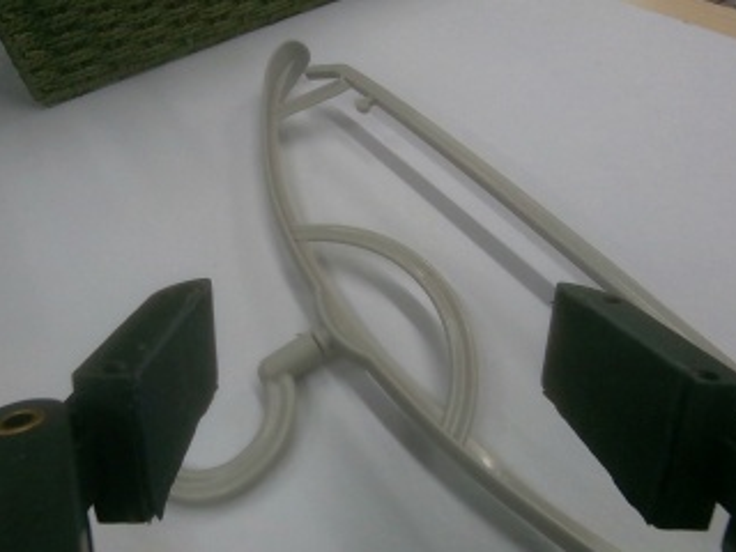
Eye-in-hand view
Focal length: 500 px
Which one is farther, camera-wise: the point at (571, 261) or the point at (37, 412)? the point at (571, 261)
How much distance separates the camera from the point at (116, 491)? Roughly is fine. about 0.07 m
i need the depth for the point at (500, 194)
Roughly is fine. about 0.27 m
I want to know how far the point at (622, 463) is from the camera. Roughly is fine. about 0.08 m
